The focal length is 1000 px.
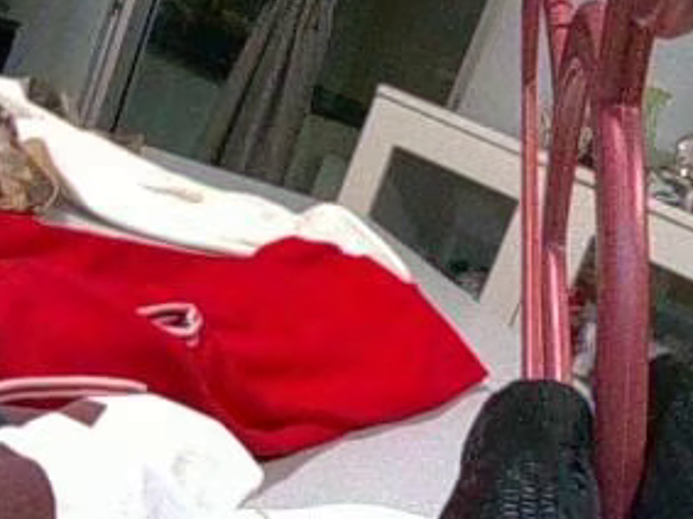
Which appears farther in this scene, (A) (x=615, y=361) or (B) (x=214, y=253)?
(B) (x=214, y=253)

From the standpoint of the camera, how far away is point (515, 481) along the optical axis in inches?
2.84

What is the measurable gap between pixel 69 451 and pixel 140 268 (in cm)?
34.2

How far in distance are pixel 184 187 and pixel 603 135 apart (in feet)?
3.15

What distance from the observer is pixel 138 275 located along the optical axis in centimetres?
69.5

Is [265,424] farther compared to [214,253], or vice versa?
[214,253]

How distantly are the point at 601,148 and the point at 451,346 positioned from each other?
730mm

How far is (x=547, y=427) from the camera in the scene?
80 mm

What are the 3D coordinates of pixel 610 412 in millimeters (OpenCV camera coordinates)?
(22, 13, 79)

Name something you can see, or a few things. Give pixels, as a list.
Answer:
- hanger [623,104]

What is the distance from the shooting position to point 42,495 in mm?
353

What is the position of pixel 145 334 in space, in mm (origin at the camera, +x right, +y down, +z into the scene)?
(-87, 34, 463)

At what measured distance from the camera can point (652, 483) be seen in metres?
0.07

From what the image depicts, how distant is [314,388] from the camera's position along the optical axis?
63.3 centimetres

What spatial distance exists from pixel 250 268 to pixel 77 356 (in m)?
0.37

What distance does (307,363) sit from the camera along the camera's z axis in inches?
25.85

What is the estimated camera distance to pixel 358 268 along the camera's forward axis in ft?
2.85
